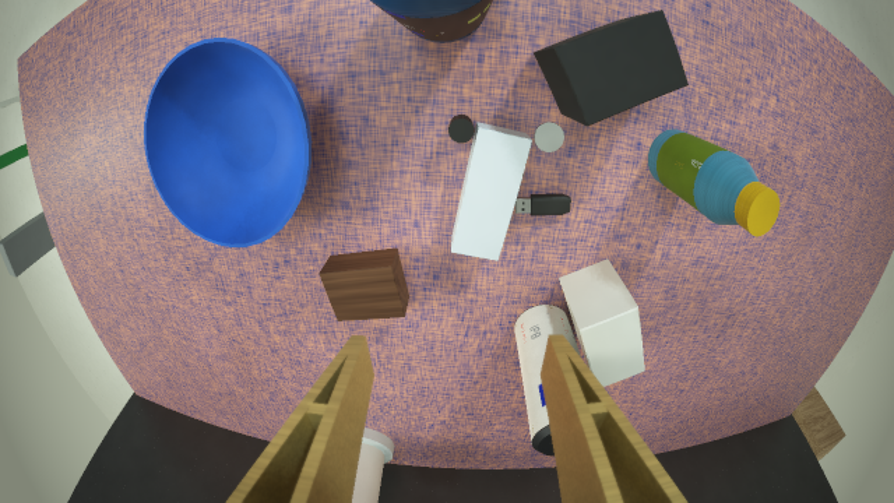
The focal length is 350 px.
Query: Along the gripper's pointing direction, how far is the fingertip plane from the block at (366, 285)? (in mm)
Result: 167 millimetres
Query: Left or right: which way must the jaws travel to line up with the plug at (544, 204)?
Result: right
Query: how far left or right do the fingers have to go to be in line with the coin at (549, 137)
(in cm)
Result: right by 6.9 centimetres
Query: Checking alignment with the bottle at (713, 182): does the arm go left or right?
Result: right
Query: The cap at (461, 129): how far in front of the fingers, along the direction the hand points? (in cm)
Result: 16.8 centimetres
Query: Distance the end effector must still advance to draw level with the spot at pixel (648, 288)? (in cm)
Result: 19.3 centimetres
